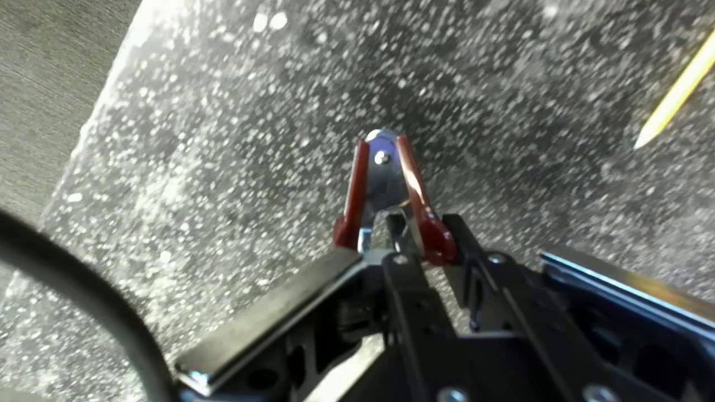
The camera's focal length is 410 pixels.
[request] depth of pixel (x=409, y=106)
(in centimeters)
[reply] 18.5 cm
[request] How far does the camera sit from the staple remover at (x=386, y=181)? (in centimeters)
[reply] 17.0 cm
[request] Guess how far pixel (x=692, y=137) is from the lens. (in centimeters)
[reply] 20.7 cm
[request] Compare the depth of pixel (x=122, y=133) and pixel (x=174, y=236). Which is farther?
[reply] pixel (x=174, y=236)
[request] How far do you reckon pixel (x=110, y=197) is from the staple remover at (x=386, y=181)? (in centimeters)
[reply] 13.0 cm
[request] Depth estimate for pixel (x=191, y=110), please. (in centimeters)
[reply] 17.7 cm
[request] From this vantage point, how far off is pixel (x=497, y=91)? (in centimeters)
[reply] 18.6 cm
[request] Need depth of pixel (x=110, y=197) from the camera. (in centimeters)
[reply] 19.2 cm
